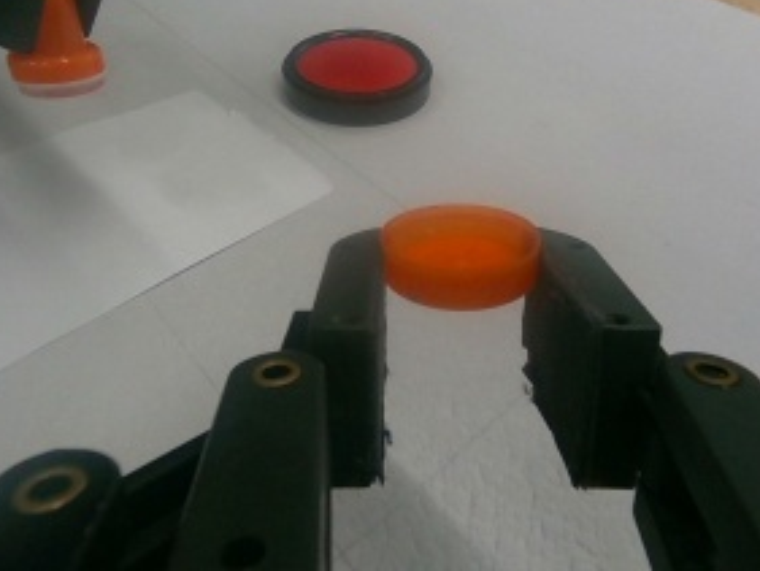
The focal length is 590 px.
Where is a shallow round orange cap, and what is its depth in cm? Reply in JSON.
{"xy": [488, 234], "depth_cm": 10.7}
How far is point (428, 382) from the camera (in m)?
0.166
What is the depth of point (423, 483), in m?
0.145
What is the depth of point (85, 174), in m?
0.224
